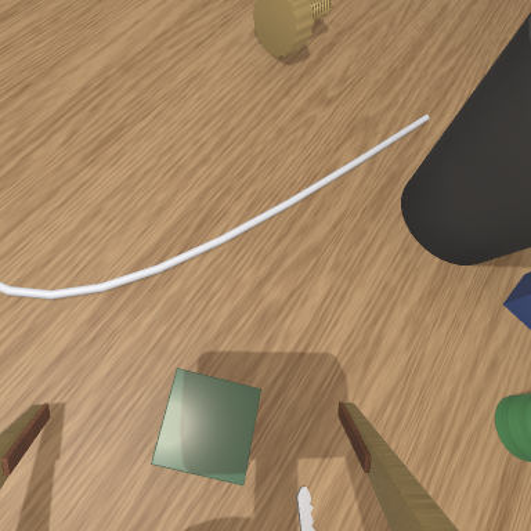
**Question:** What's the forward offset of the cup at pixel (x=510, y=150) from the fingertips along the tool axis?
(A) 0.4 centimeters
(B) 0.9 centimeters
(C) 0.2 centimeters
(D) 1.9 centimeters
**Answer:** D

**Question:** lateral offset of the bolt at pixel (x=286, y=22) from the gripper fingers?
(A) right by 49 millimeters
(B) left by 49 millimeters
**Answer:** A

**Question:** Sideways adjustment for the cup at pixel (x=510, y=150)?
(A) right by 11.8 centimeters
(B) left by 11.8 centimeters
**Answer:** A

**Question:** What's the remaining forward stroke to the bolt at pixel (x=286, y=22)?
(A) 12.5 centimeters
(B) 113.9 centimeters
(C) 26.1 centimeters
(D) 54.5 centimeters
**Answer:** A

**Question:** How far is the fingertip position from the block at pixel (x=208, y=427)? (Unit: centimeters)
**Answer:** 1.4 centimeters

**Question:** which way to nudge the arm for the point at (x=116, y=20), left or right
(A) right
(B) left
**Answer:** B

